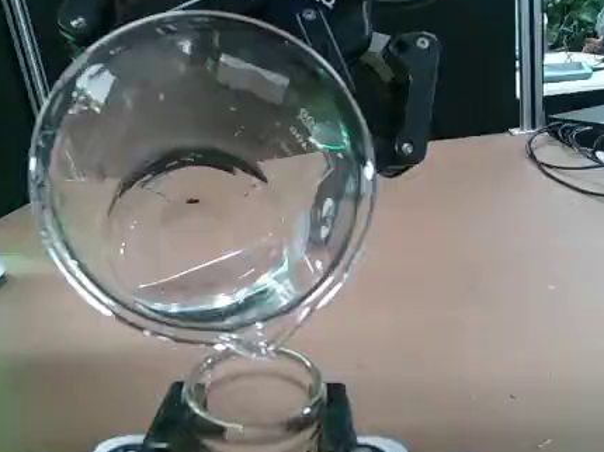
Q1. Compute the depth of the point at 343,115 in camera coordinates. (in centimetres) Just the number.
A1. 19.0

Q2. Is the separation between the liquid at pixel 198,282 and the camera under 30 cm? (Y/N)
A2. Y.

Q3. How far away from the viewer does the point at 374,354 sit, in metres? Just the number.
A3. 0.491

